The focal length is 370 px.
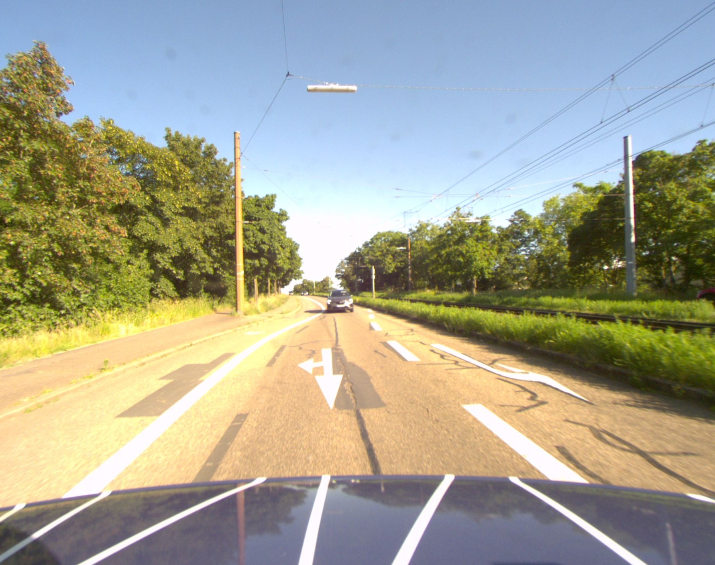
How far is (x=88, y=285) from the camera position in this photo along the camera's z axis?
13.9 meters

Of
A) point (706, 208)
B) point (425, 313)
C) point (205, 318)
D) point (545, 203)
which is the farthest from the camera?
point (545, 203)

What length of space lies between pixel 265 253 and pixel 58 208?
51.6ft

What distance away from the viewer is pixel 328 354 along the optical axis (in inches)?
352

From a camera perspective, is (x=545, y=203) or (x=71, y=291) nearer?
(x=71, y=291)

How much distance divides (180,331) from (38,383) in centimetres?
831

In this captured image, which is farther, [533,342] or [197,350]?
[197,350]

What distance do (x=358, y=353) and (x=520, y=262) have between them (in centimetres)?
5430

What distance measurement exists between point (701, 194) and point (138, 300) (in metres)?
40.6

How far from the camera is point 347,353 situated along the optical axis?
29.2 ft

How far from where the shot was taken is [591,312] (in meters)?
17.3

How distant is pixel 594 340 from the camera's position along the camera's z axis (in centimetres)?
690

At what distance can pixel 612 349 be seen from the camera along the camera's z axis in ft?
21.2

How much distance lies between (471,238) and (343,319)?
2996cm

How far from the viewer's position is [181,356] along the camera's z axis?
9.73 m

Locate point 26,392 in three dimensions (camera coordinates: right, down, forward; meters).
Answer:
(-5.68, 1.88, 5.71)

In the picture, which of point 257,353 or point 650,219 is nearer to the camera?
point 257,353

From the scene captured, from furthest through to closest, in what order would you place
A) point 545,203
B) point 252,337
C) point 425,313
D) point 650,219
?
point 545,203, point 650,219, point 425,313, point 252,337

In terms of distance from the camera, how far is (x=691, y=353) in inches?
220

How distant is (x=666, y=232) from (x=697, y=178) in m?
4.06

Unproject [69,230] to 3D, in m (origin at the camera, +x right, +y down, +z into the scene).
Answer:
(-8.98, -1.59, 10.62)

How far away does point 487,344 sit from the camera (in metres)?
9.76

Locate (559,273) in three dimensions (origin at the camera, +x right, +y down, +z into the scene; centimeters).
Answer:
(2426, -102, 4709)
